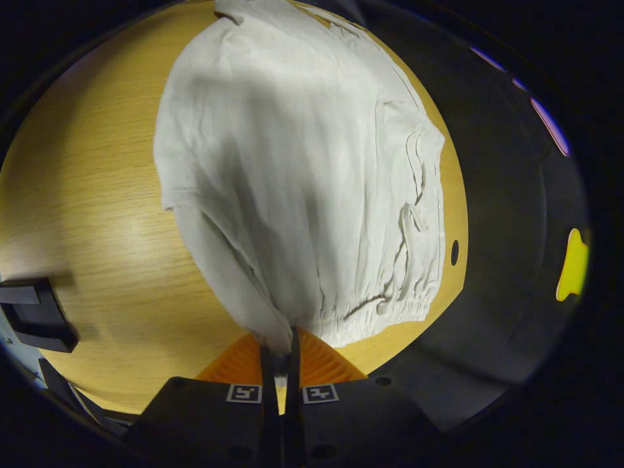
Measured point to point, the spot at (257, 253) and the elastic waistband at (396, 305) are 18 cm apart.
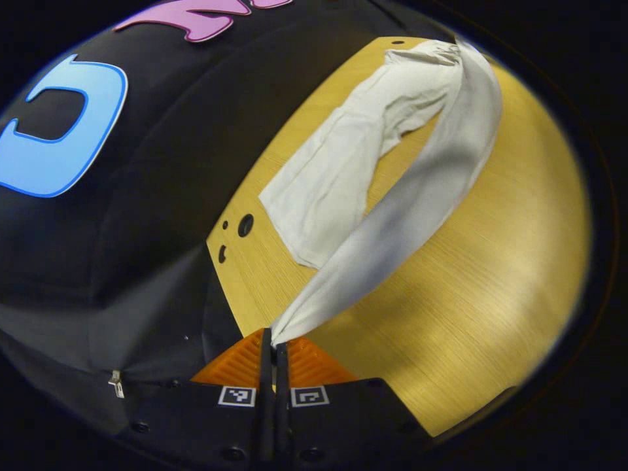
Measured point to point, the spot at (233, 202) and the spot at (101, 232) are 33 cm apart.
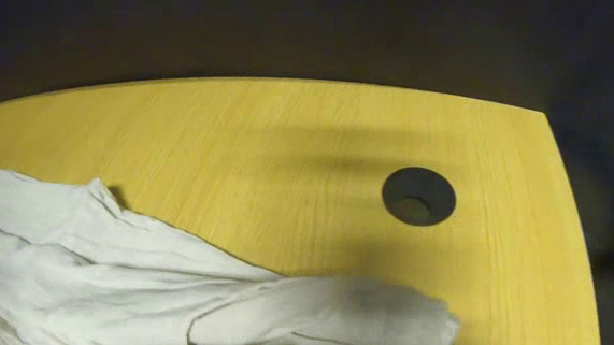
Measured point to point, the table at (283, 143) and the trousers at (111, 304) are 20 cm apart.
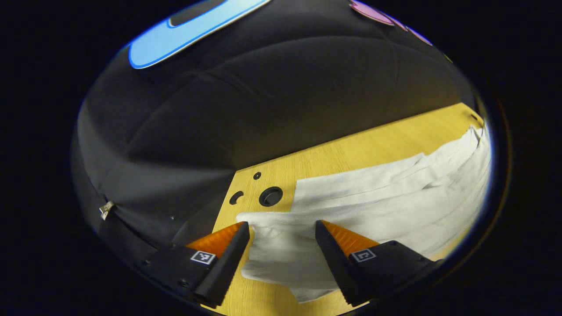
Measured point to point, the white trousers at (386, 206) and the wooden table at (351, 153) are 16 cm apart.
